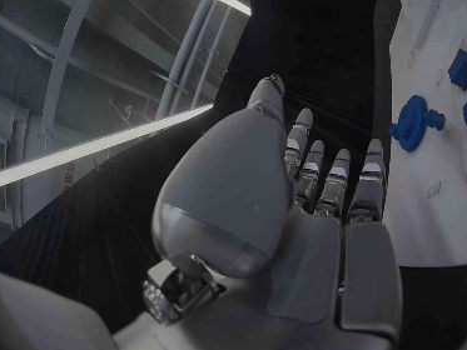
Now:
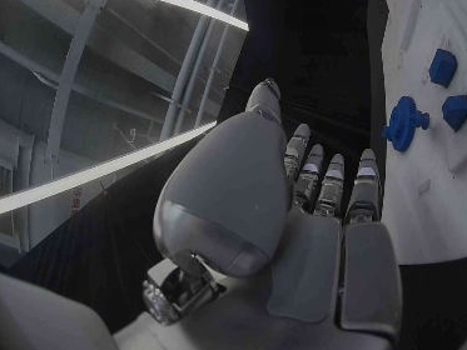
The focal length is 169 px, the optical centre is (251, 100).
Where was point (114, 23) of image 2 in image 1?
out of view
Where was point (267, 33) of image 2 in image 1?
[269, 19]
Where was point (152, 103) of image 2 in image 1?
[149, 81]
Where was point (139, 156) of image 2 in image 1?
[134, 134]
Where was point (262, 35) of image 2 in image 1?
[264, 21]
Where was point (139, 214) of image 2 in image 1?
[131, 192]
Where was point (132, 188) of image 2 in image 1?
[125, 165]
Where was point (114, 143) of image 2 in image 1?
[109, 119]
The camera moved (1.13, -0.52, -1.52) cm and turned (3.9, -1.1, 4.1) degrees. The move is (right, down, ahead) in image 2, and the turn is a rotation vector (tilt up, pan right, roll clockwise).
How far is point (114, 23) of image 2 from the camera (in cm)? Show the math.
In image 1: out of view, so can't triangulate
Estimated depth ≈ 154.4 cm
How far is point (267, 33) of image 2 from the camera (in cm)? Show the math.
In image 1: (269, 19)
Lens distortion: too large to triangulate
Estimated depth ≈ 172.4 cm
